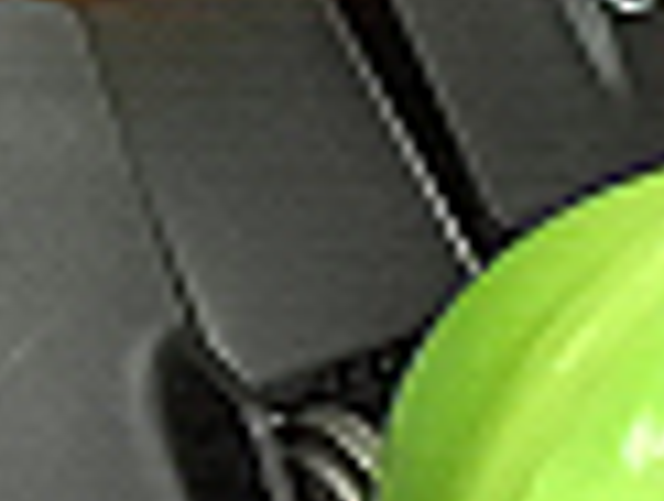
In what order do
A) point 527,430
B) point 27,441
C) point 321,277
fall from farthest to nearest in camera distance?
1. point 321,277
2. point 27,441
3. point 527,430

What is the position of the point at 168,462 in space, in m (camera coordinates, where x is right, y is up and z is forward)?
(-0.072, -0.092, 0.436)

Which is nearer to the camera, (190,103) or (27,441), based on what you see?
(27,441)

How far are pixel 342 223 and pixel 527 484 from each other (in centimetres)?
41.5

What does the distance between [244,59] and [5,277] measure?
216 millimetres

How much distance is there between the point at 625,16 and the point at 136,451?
0.429 meters

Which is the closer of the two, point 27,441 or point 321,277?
point 27,441

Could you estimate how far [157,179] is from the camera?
0.522 metres

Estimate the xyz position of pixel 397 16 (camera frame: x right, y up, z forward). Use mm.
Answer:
(38, 139, 586)

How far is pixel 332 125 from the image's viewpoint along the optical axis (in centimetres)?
57.9

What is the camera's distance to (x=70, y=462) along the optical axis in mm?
424

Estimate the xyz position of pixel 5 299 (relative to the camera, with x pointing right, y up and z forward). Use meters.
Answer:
(-0.146, -0.022, 0.432)

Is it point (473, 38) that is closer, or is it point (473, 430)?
point (473, 430)

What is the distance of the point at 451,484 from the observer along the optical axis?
0.145 m

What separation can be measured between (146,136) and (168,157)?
0.018 meters

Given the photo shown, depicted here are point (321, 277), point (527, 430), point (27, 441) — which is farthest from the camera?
point (321, 277)

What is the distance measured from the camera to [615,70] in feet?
2.101

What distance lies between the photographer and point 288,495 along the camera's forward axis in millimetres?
412

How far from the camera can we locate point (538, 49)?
62.1 cm

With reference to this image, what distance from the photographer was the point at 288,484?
1.352 feet

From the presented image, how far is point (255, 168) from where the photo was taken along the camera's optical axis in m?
0.549

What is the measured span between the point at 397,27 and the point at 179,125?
0.145 m

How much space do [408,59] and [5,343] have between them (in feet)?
0.948
